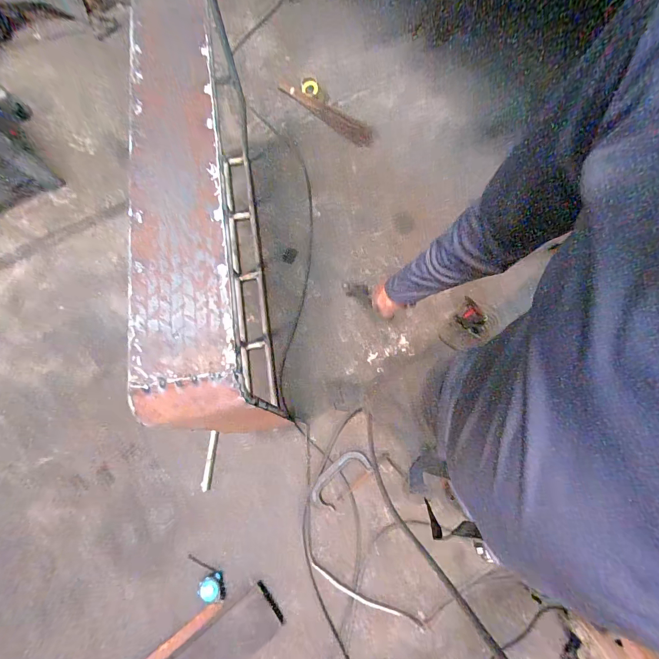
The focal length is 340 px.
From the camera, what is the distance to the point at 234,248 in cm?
157.6

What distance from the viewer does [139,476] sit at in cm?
134.6

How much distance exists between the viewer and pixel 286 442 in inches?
51.94

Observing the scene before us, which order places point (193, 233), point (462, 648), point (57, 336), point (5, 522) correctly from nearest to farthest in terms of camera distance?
point (193, 233) → point (462, 648) → point (5, 522) → point (57, 336)

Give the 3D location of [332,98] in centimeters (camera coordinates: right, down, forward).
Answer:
(1.8, -131.1, 193.6)

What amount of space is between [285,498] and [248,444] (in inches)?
9.49

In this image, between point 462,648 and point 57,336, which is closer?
point 462,648

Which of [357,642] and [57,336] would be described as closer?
[357,642]

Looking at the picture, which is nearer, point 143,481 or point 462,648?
point 462,648

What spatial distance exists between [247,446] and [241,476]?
10.6 cm

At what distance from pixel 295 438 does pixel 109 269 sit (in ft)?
3.83

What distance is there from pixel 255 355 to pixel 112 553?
896 mm

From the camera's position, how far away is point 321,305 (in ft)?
5.06

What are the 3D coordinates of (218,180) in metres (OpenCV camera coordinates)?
(-0.242, -0.324, 0.743)

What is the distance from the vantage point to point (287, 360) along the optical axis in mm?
1430

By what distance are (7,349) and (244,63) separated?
1750 millimetres

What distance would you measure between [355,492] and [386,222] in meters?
1.18

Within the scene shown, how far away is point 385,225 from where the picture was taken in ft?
5.38

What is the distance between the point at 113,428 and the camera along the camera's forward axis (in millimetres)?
1407

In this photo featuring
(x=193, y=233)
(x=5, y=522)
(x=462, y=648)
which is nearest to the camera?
(x=193, y=233)

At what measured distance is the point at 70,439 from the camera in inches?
53.69

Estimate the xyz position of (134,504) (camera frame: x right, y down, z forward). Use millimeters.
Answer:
(-752, 675, 1315)

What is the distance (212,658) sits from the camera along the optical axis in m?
1.12
